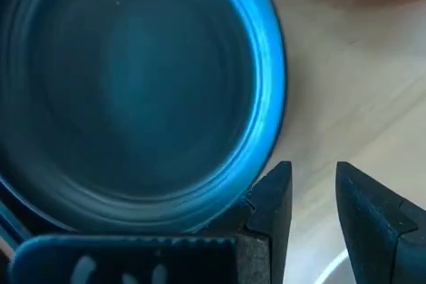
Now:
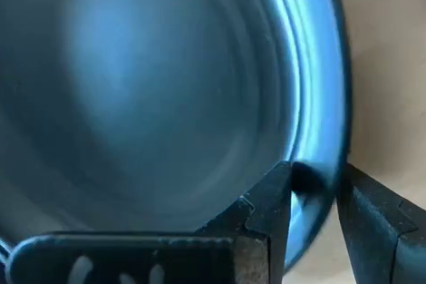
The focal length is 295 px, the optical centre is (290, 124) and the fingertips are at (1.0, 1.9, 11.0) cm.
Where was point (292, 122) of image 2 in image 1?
[252, 110]
